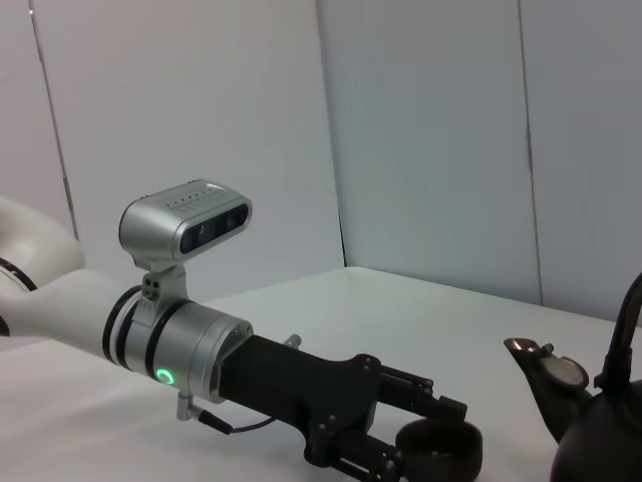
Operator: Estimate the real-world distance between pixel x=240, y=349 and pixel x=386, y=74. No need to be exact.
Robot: ~0.56m.
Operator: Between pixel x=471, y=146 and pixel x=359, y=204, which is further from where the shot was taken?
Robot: Pixel x=359, y=204.
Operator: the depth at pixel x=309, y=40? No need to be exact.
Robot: ~0.94m.
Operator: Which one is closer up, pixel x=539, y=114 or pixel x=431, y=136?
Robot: Pixel x=539, y=114.
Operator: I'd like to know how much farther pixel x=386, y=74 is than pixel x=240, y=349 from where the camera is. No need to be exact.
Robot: ~0.46m.
